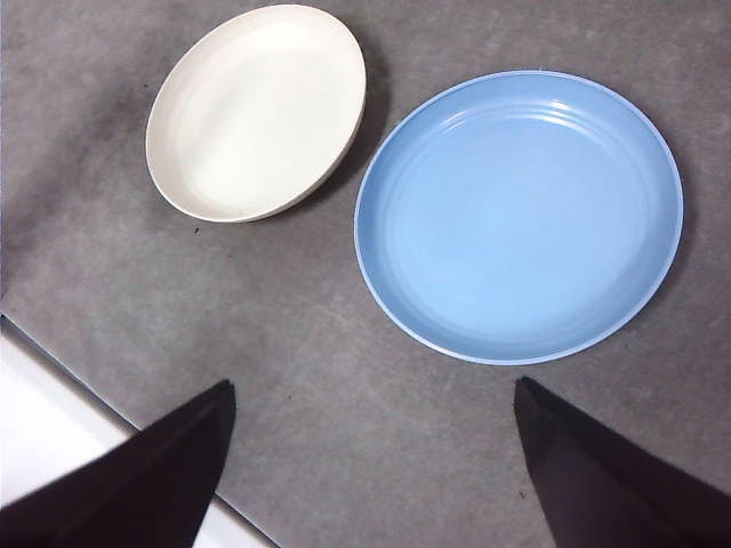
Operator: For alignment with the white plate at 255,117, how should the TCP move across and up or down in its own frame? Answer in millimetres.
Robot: Left: 102 millimeters, up: 36 millimeters.
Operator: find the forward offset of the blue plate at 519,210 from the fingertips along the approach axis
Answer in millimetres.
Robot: About 233 millimeters.
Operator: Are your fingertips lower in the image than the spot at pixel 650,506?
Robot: No.
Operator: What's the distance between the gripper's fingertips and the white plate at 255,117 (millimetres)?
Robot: About 372 millimeters.
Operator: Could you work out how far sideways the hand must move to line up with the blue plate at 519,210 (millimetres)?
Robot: Right: 96 millimeters.
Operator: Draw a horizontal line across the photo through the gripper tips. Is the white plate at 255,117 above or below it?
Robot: Above.
